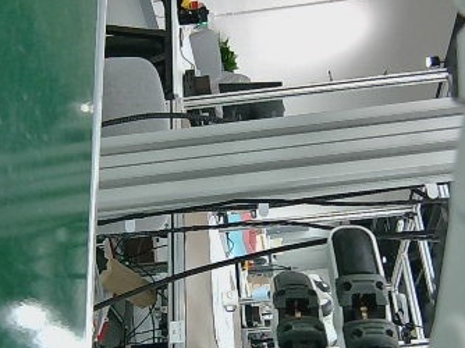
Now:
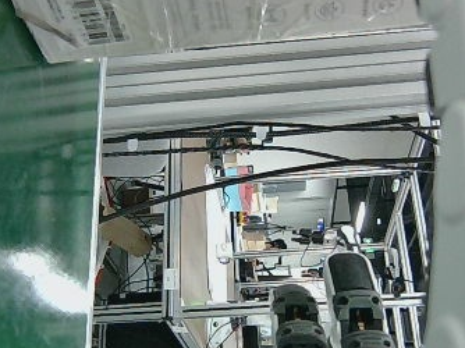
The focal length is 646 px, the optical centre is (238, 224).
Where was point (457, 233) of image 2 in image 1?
on the gripper
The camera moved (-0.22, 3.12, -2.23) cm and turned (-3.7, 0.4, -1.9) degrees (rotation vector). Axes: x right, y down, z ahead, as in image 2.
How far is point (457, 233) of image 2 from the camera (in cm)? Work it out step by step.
Match in image 1: it moves with the camera, so can't triangulate
Estimated depth ≈ 7.3 cm
